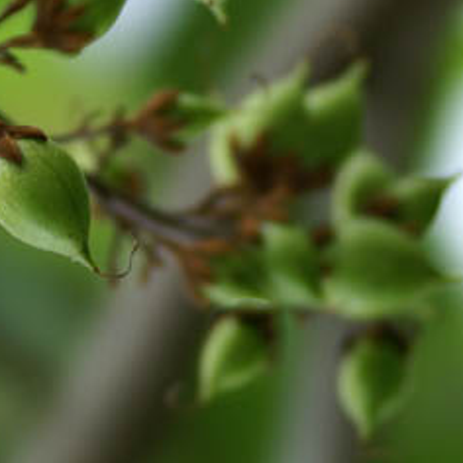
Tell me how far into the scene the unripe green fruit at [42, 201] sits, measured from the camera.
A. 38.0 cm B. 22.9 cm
A.
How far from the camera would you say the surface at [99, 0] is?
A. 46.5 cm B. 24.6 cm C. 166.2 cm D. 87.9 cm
A.
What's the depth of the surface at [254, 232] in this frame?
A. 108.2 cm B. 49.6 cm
B.
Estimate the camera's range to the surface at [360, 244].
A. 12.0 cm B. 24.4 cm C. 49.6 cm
C.
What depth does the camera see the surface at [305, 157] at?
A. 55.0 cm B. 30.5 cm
A.
